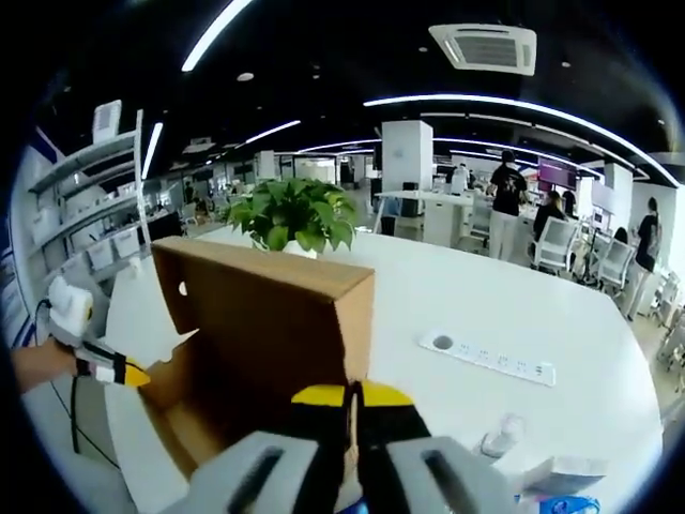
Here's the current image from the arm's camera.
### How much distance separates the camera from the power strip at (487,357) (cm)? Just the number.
34.7

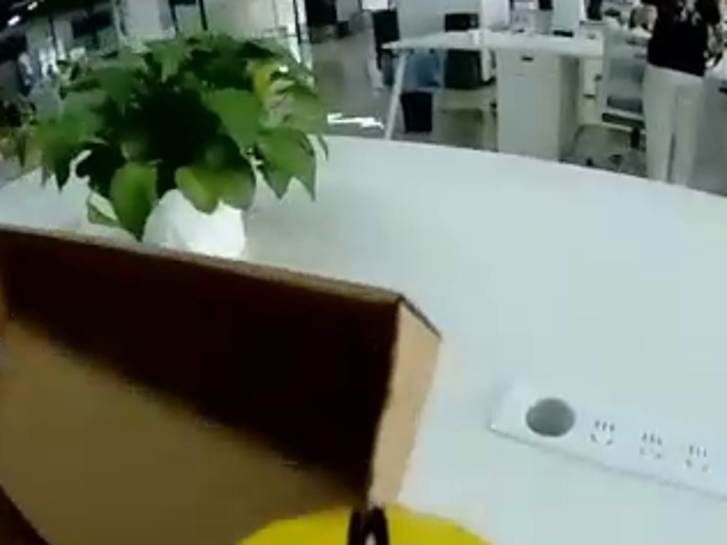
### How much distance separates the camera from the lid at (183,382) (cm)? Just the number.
18.1

